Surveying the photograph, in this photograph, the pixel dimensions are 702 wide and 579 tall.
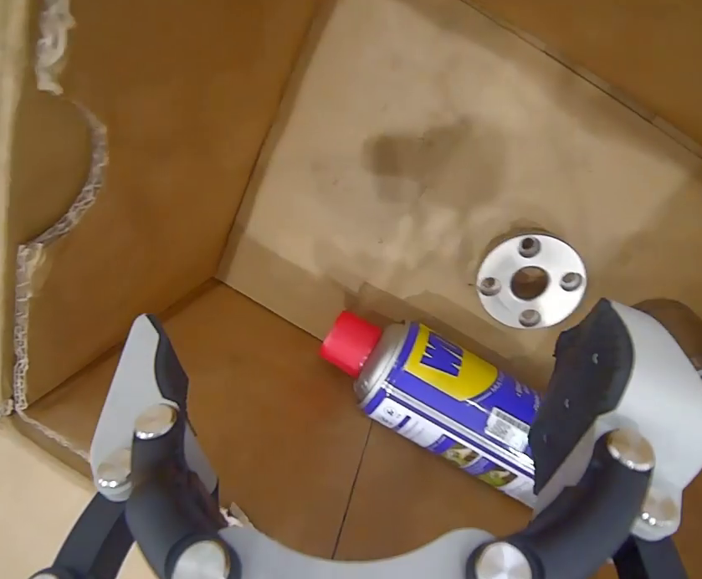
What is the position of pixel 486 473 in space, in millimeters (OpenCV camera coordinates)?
(78, 109, 228)

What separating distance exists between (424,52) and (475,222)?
0.097 meters

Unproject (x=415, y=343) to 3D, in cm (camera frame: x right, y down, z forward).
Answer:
(3.5, 3.2, 23.3)

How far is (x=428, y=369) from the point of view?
0.227 meters

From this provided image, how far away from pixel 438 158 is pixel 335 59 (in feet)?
0.259

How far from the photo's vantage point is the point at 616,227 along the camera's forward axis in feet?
0.710

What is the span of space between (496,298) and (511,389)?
56mm

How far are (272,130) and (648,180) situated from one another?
0.712 feet

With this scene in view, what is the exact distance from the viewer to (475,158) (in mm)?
223

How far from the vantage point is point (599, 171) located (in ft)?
0.685

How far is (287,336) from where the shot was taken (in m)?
0.282

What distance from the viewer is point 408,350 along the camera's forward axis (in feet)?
0.754

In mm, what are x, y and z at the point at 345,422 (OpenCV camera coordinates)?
(-6, 83, 246)

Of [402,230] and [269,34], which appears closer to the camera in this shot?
[269,34]

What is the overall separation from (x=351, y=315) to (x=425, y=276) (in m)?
0.054

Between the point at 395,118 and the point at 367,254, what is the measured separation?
0.274ft

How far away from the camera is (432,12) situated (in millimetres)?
204

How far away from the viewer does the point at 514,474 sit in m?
0.223

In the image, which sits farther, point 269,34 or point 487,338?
point 487,338

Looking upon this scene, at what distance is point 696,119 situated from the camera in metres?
0.170
